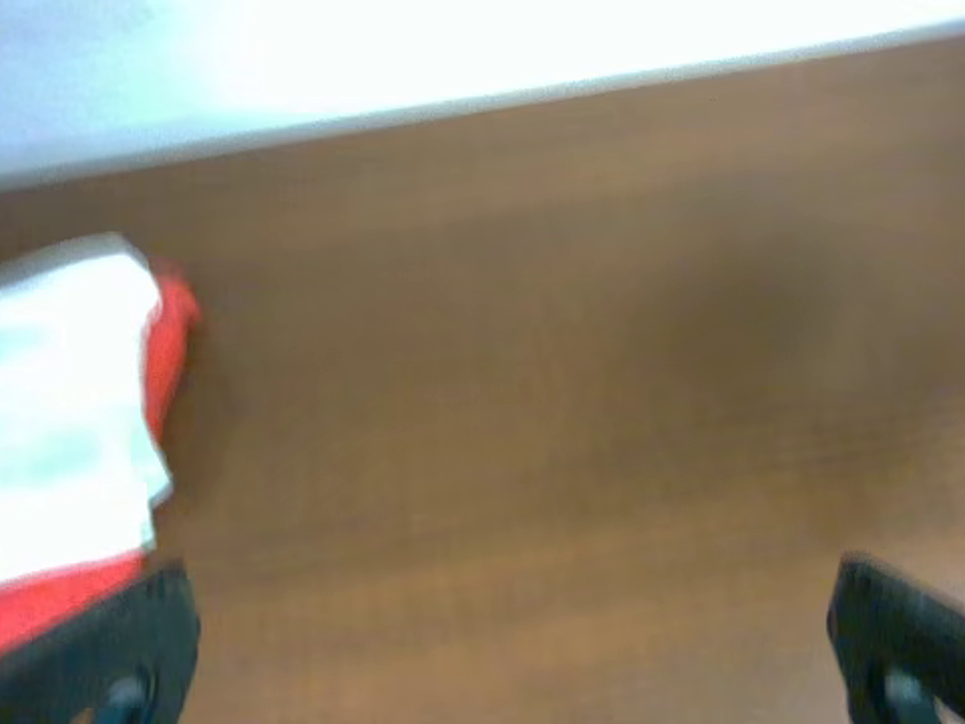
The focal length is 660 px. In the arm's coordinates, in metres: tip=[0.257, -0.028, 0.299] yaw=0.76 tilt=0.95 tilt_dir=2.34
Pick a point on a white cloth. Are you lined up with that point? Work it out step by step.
White cloth: at (19, 463)
Where the gripper would land if it went straight down: (526, 681)
Error right in the image ≈ -0.273 m
Error up in the image ≈ 0.100 m
Image right, in the arm's axes = (cos(yaw), sin(yaw)) = (cos(0.76), sin(0.76)) = (0.725, 0.689)
Image up, in the arm's axes = (-sin(yaw), cos(yaw)) = (-0.689, 0.725)
Move = error right × image right + error up × image up = -0.273 × (0.725, 0.689) + 0.100 × (-0.689, 0.725) = (-0.267, -0.116) m
Goal = tip + move = (0.257, -0.028) + (-0.267, -0.116) = (-0.010, -0.144) m
Length of the move = √((-0.267)² + (-0.116)²) = 0.291 m
Lined up (within 0.02 m)? 0.291 ≥ 0.02, so no
